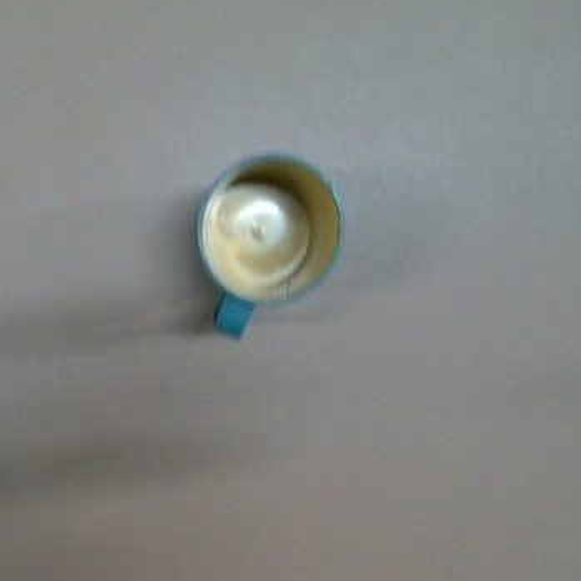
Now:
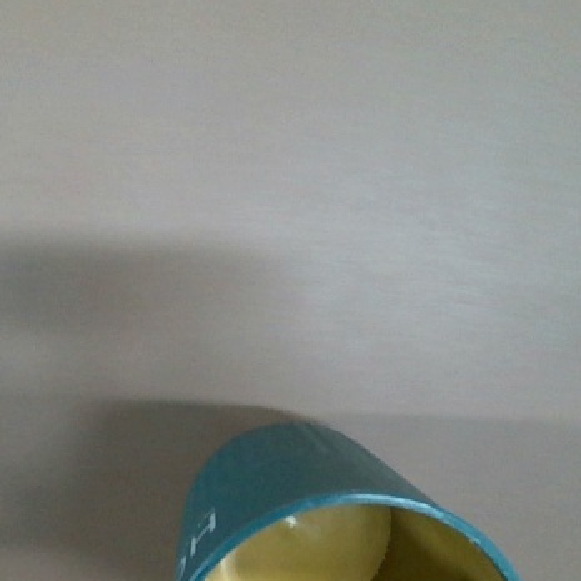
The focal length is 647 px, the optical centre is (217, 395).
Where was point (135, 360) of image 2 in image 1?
[36, 141]
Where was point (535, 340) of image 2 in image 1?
[257, 84]
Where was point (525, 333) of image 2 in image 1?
[250, 82]
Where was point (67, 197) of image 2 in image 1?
out of view
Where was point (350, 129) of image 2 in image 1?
out of view
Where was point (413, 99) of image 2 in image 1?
out of view
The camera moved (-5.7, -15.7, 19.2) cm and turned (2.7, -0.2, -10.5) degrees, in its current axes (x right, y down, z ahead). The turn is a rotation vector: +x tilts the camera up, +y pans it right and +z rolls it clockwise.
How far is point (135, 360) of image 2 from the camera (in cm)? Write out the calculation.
Same point in image 1: (36, 141)
Lens distortion: small
With the camera's turn undone = (36, 141) rotated by (-2.7, 0.2, 10.5) degrees = (87, 148)
Shift in y = 148 - 360 = -212 px
Pixels from centre = 148 - 395 = -247 px
Depth = (focal length * move down - pixels from centre * move ahead) / shift = (647 * (-15.7) - (-247) * 19.2) / (-212) = (-10157.9 - (-4742.4)) / (-212) = -5415.5 / (-212) = 25.5 cm
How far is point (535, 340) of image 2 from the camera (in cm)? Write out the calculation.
Same point in image 1: (257, 84)
Lens distortion: small
With the camera's turn undone = (257, 84) rotated by (-2.7, 0.2, 10.5) degrees = (311, 133)
Shift in x = 311 - 535 = -224 px
Pixels from centre = 311 - 217 = 94 px
Depth = (focal length * move right - pixels from centre * move ahead) / shift = (647 * (-5.7) - 94 * 19.2) / (-224) = (-3687.9 - 1804.8) / (-224) = -5492.7 / (-224) = 24.5 cm
